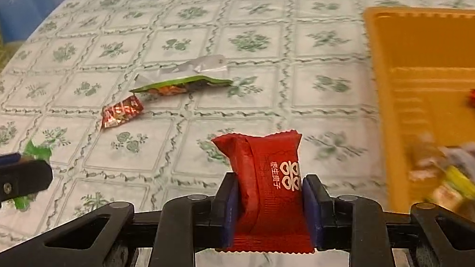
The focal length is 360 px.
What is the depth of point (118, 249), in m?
0.070
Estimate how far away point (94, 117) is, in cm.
37.6
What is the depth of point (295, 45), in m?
0.441
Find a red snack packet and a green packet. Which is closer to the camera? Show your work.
Red snack packet: pixel (265, 164), depth ≈ 14.1 cm
Green packet: pixel (201, 72), depth ≈ 39.9 cm
Compare the depths: 14.1 < 39.9
Answer: red snack packet
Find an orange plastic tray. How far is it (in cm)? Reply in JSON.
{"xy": [428, 55], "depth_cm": 37.4}
